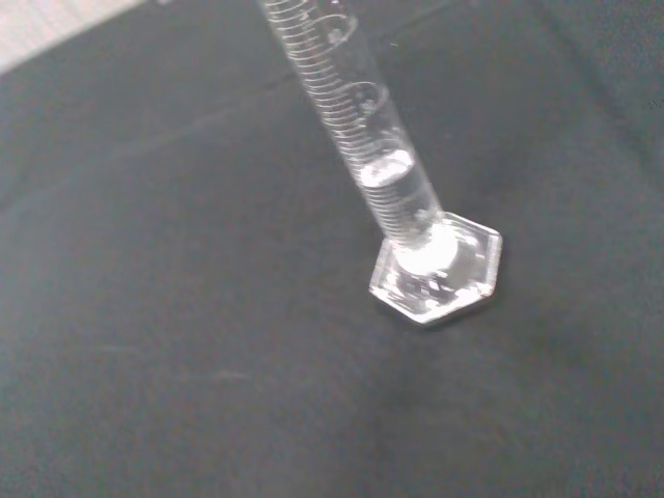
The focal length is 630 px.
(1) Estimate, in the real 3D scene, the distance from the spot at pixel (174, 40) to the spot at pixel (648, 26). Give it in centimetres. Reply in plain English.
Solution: Between the spot at pixel (174, 40) and the spot at pixel (648, 26), the distance is 44.6cm.
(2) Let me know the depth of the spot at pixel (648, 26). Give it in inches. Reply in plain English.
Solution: In this image, the depth of the spot at pixel (648, 26) is roughly 13.8in.
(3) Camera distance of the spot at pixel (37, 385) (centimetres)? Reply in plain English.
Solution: The spot at pixel (37, 385) has a depth from the camera of 36.7cm.
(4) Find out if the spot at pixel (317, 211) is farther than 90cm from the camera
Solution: no
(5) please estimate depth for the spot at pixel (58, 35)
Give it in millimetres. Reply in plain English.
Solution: The distance between the lens and the spot at pixel (58, 35) is 837mm.
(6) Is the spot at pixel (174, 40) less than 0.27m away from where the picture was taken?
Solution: no
